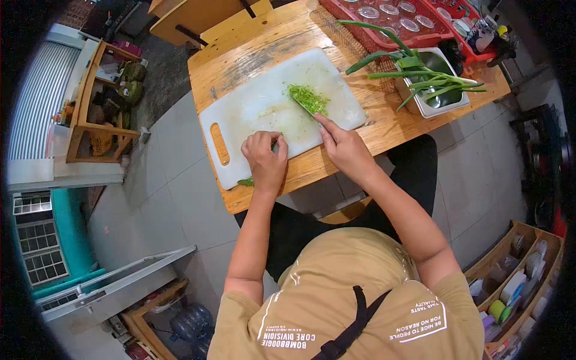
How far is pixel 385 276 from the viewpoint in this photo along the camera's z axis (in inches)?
10.21

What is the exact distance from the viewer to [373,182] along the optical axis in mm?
302

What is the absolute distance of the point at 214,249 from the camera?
1.25m

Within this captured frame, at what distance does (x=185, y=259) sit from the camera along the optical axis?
1.27 metres

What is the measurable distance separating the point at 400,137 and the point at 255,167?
34.5 cm

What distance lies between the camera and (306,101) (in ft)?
1.32

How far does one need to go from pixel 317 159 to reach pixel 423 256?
12.51 inches

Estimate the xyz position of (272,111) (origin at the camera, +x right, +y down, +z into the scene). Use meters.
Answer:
(-0.048, -0.167, 0.431)

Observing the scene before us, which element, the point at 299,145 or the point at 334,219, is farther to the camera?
the point at 334,219

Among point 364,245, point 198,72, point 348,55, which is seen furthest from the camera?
point 198,72

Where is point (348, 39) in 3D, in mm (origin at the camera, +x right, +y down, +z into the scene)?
(163, -400, 399)

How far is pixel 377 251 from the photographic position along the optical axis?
0.32 metres

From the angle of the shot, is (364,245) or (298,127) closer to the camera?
(364,245)

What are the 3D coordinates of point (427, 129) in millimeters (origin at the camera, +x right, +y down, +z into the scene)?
(347, -128, 365)

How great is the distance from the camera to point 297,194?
1.07 metres

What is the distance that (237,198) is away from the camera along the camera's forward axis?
0.47 meters

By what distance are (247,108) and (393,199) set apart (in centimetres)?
40.0

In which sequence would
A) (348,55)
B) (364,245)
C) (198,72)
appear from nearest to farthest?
1. (364,245)
2. (348,55)
3. (198,72)

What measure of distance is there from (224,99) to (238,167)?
8.15 inches

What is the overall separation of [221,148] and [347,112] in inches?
13.10

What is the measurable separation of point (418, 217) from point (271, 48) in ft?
1.87

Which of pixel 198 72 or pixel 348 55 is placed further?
pixel 198 72

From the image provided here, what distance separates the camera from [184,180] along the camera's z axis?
126.3 cm
